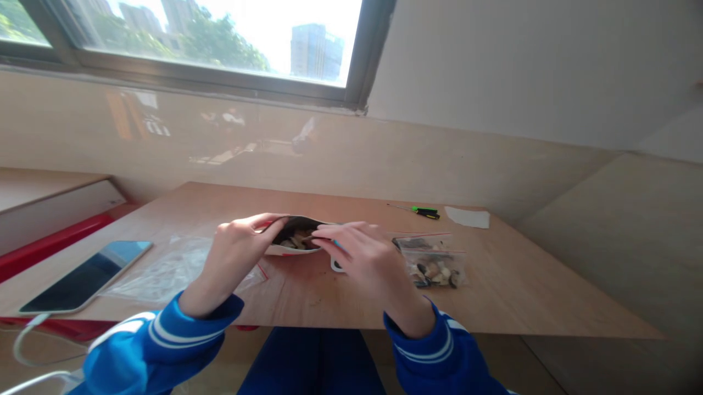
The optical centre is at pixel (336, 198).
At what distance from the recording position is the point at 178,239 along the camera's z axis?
0.382m

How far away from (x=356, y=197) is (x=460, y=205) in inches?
17.18

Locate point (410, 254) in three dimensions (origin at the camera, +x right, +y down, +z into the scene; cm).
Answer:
(17.8, 17.9, 42.0)

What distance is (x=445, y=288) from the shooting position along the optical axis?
38.3 cm

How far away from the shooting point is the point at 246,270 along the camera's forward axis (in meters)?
0.189

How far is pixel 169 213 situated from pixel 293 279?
17.37 inches

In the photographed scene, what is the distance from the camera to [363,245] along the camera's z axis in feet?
0.548

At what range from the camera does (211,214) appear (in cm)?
50.8

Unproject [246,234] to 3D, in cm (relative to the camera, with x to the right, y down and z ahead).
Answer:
(-10.1, 5.4, 19.9)

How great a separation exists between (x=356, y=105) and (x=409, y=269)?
58.3 cm

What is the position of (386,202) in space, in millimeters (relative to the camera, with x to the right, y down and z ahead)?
(203, 21, 694)

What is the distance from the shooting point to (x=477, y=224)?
63.3 centimetres

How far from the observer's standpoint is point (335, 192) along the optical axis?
0.702 meters

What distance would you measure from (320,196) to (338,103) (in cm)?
39.9

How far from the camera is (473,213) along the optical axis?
69.6 cm

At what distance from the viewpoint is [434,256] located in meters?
0.427
